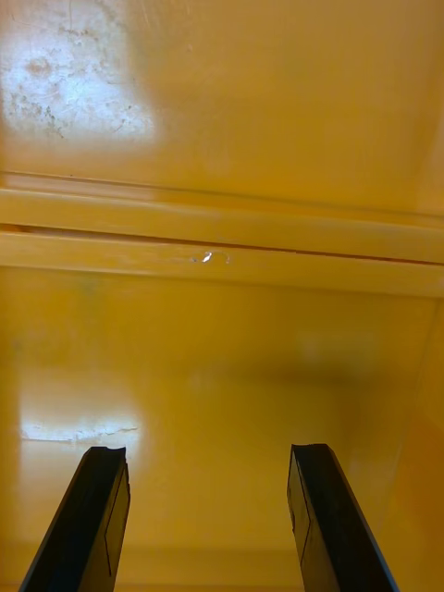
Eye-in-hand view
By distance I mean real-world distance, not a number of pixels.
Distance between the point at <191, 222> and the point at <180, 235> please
7 millimeters
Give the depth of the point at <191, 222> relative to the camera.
152 millimeters
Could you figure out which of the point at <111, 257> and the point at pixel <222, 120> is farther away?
the point at pixel <222, 120>
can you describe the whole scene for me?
a glossy yellow-orange surface fills the view, with a raised ridge and a narrow gap running across it. there are scuffs and a small chipped spot on it, plus bright patches of reflected light on the left. two dark gripper fingers poke in from the bottom.
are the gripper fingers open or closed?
open, with nothing between them
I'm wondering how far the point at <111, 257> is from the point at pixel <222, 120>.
105 millimeters
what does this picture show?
a close-up of a shiny, scuffed yellow-orange surface with a ridge across it and two dark gripper fingers at the bottom.
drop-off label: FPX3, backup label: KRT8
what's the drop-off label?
the drop-off label is FPX3.
